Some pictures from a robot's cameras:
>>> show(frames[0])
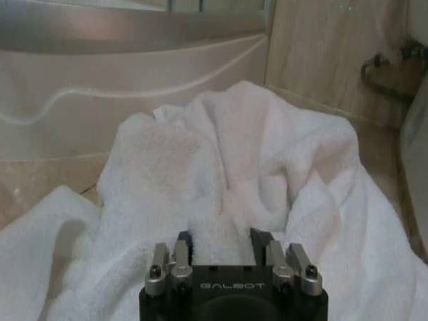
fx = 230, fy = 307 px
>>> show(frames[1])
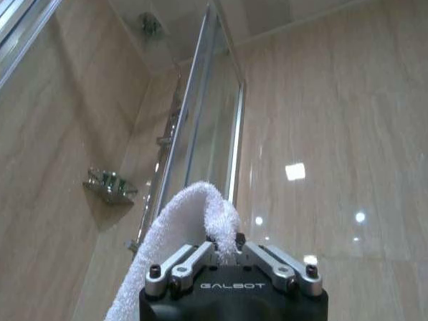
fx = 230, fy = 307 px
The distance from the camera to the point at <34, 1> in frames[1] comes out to 105.8 centimetres.
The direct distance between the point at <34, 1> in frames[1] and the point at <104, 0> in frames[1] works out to 60.5 centimetres.
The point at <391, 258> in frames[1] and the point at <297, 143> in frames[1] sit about 51.1 centimetres from each other.
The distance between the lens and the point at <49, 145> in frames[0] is 39.1 centimetres.
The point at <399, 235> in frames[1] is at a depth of 81.9 centimetres.
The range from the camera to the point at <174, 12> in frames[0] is 45.4 centimetres.
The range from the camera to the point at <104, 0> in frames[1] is 159.2 centimetres.
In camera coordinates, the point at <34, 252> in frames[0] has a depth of 19.4 centimetres.
